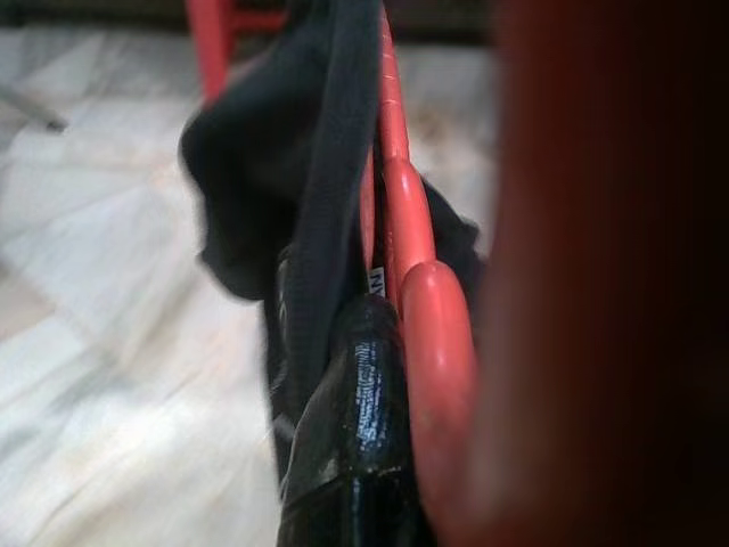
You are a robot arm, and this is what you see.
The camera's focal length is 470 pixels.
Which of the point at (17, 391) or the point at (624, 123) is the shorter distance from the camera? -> point at (624, 123)
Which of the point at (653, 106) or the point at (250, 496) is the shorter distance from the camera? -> point at (653, 106)
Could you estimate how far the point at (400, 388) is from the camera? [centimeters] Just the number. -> 7.4
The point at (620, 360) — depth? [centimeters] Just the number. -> 7.0
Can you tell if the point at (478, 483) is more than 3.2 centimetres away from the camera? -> yes
